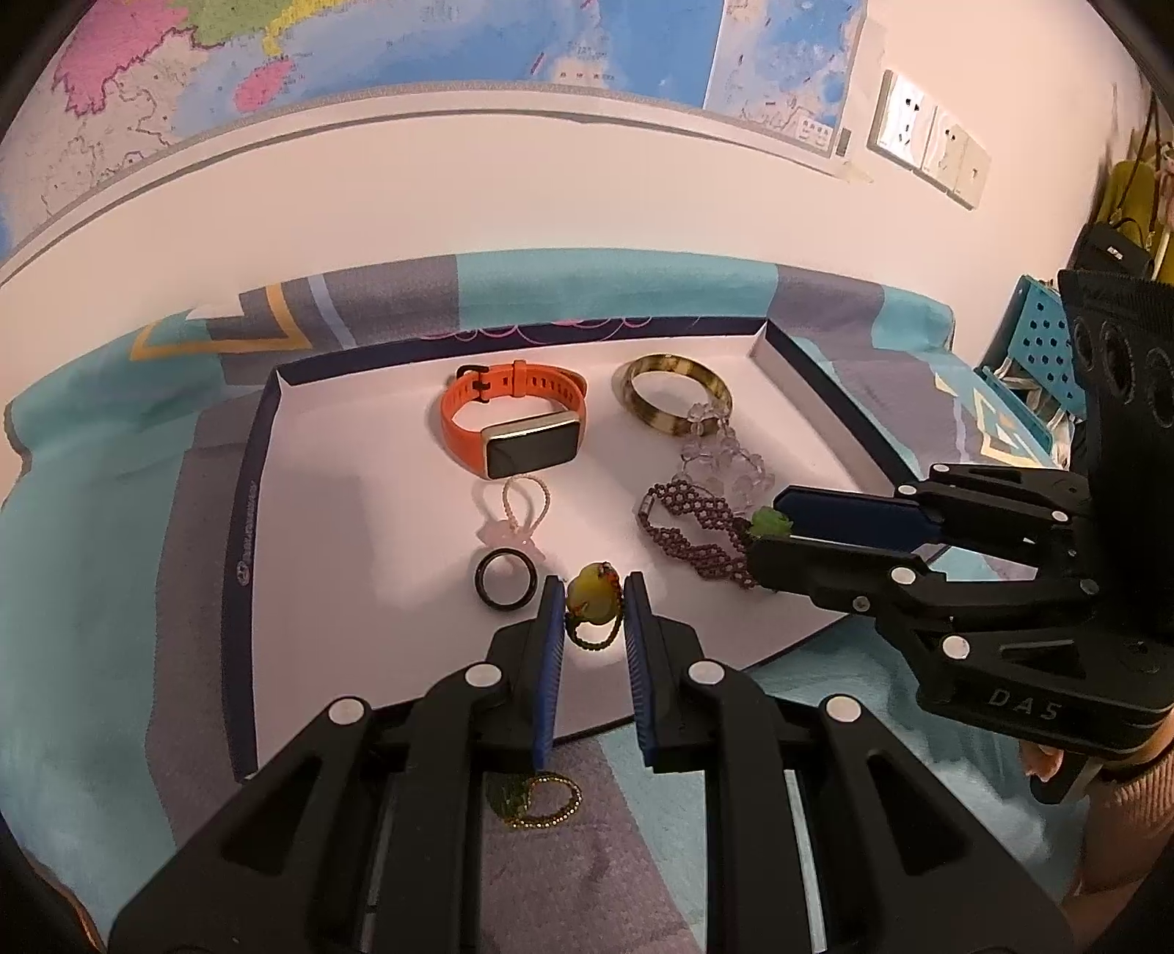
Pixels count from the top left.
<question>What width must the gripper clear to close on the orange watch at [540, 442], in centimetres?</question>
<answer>About 6.1 cm, judging by the image.</answer>
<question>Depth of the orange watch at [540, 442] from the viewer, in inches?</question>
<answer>It's roughly 7.2 in from the lens.</answer>
